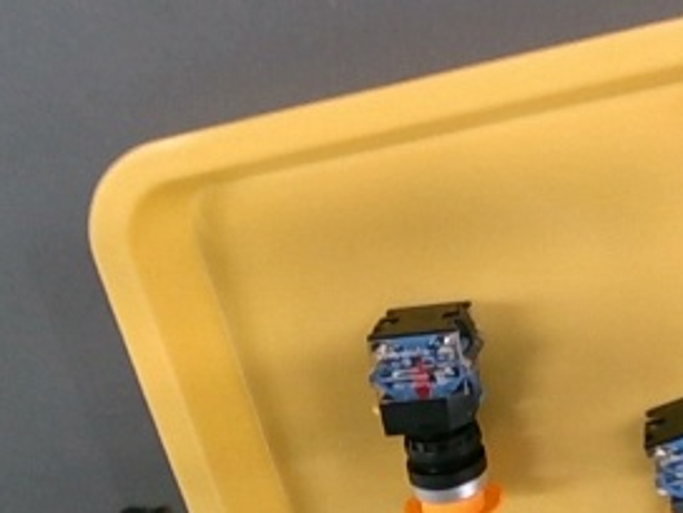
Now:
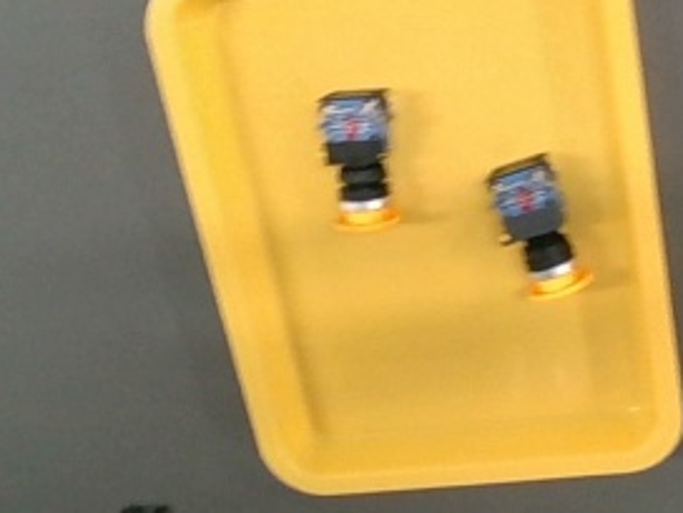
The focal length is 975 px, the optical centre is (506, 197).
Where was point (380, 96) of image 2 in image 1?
[463, 319]
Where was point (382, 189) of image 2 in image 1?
[476, 464]
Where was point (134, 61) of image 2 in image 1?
[84, 278]
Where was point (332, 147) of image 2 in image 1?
[395, 408]
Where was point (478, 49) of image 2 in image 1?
[615, 232]
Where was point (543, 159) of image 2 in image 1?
out of view
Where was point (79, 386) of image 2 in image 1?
out of view
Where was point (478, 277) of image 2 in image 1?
out of view
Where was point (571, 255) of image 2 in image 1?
out of view
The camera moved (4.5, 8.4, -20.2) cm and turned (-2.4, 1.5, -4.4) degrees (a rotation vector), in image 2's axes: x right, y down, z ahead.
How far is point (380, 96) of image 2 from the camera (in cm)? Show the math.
Same point in image 1: (463, 319)
Lens distortion: small
With the camera's turn undone = (463, 319) rotated by (2.4, -1.5, 4.4) degrees = (430, 273)
Shift in y = 273 - 96 = 177 px
Pixels from centre = 273 - 197 = 76 px
Depth = (focal length · move down - pixels from centre · move ahead) / shift = (975 · 8.4 - 76 · (-20.2)) / 177 = (8190 - (-1535.2)) / 177 = 9725.2 / 177 = 54.9 cm
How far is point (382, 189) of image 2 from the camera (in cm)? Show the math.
Same point in image 1: (476, 464)
Lens distortion: small
With the camera's turn undone = (476, 464) rotated by (2.4, -1.5, 4.4) degrees = (432, 417)
Shift in y = 417 - 189 = 228 px
Pixels from centre = 417 - 197 = 220 px
Depth = (focal length · move down - pixels from centre · move ahead) / shift = (975 · 8.4 - 220 · (-20.2)) / 228 = (8190 - (-4444)) / 228 = 12634 / 228 = 55.4 cm
